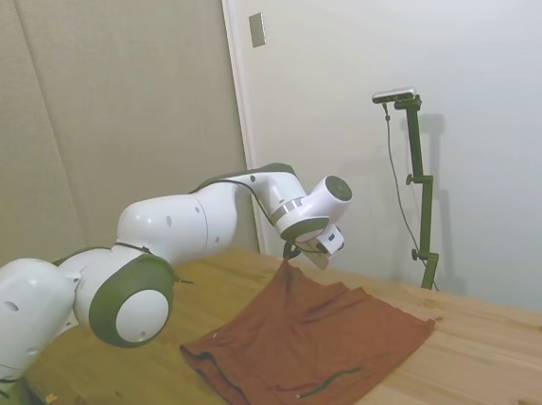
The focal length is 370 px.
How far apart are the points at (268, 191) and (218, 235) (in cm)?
23.4
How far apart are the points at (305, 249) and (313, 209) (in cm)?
21.6
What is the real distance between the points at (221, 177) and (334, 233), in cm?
34.1
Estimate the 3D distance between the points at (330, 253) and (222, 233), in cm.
37.0
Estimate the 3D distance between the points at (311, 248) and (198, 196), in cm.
41.5
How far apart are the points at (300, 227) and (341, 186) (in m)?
0.128
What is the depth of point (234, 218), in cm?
59.7
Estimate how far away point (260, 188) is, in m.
0.778
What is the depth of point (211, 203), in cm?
57.9
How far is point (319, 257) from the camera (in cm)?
92.4
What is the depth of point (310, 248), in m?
0.928
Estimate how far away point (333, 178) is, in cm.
78.3
